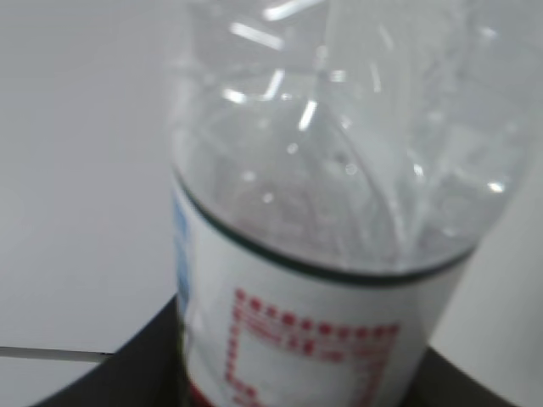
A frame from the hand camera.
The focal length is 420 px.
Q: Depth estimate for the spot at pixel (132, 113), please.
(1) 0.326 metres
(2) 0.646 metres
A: (1)
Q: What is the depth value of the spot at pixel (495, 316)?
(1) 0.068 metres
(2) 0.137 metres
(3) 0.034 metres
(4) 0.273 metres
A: (4)
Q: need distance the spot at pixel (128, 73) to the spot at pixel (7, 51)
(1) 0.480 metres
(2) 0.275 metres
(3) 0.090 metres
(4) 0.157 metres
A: (3)
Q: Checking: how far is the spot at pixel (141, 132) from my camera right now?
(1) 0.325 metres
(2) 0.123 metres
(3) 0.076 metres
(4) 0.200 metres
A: (1)
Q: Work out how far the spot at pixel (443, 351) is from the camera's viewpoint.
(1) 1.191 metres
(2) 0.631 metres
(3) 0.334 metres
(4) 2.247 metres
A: (3)
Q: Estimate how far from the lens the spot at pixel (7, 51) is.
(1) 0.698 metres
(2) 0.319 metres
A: (2)
